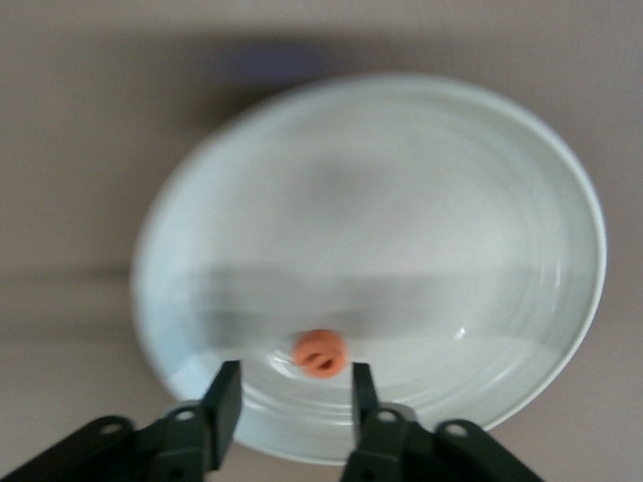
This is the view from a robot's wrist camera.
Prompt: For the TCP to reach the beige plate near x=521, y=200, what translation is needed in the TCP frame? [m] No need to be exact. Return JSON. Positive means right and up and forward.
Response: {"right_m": 0.09, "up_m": 0.08, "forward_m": 0.01}

